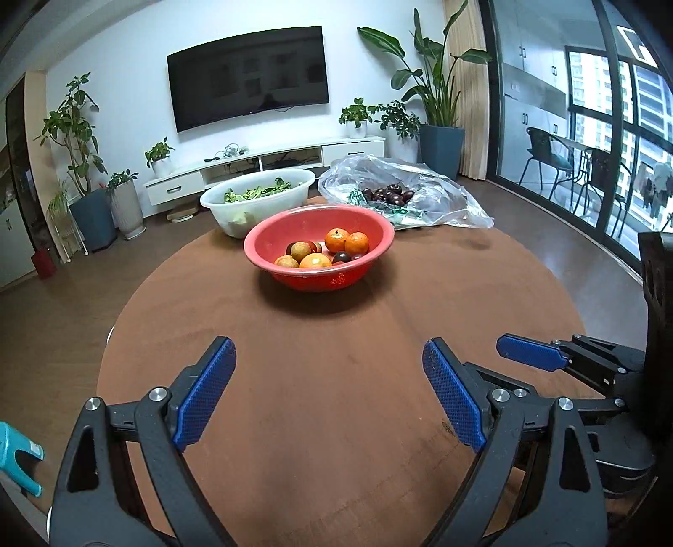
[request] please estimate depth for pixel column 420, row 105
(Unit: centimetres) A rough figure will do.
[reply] 200 centimetres, roughly.
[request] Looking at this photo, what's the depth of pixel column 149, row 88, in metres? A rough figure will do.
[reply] It's about 1.41 metres away.
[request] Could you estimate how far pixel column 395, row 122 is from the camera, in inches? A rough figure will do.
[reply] That's 75 inches.
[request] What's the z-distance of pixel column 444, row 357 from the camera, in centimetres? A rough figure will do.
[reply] Roughly 9 centimetres.
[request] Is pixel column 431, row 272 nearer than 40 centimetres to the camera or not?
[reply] yes
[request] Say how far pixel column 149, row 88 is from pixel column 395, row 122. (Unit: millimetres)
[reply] Around 2175 millimetres, point to point.
